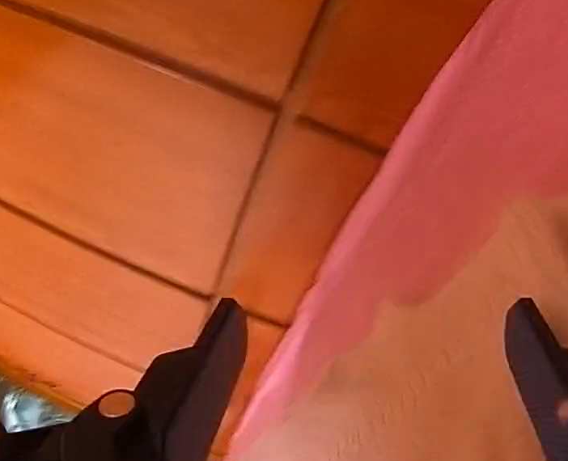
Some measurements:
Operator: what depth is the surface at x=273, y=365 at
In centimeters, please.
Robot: ~82.1 centimeters
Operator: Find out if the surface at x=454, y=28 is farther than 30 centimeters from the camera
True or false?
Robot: true
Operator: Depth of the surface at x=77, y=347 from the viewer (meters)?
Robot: ~0.965 meters
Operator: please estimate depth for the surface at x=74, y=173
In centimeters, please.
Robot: ~63.7 centimeters
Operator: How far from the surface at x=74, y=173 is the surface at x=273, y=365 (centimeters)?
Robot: ~44.1 centimeters
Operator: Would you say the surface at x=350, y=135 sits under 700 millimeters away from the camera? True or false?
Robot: true
